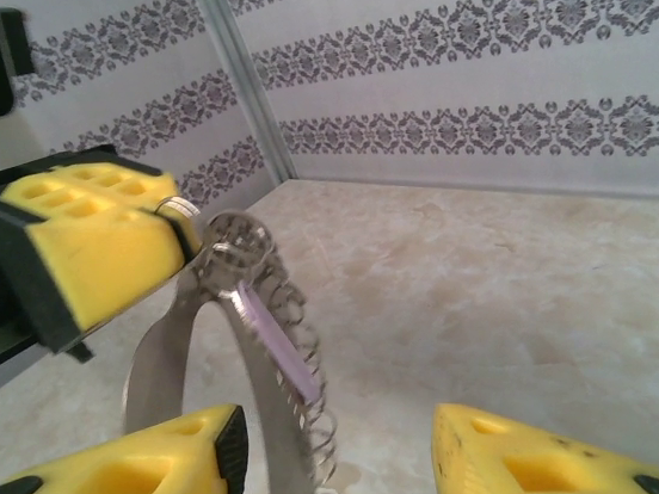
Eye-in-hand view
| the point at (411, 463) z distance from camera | 35 centimeters |
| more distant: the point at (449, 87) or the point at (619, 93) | the point at (449, 87) |
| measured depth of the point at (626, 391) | 34 centimeters |
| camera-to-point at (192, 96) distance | 83 centimeters |
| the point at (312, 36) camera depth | 74 centimeters |
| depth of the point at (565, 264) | 47 centimeters |
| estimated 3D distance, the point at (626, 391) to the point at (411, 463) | 17 centimeters |
